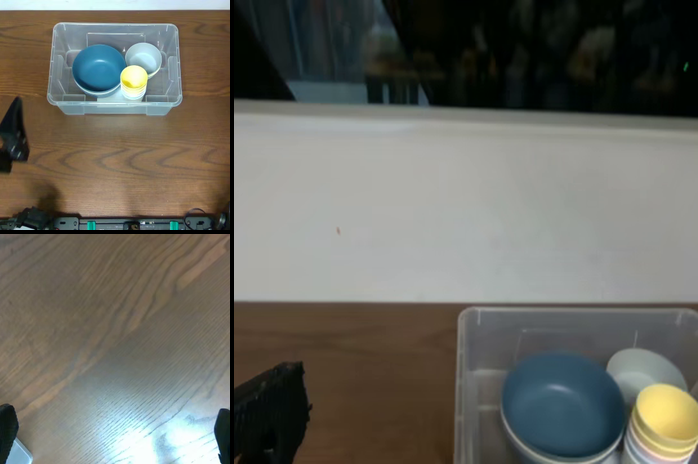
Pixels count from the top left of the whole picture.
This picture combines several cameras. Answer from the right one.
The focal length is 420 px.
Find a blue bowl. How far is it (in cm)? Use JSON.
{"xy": [560, 406], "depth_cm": 61.4}
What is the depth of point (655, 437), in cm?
46.3
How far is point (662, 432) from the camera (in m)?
0.469
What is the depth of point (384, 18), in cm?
63.8
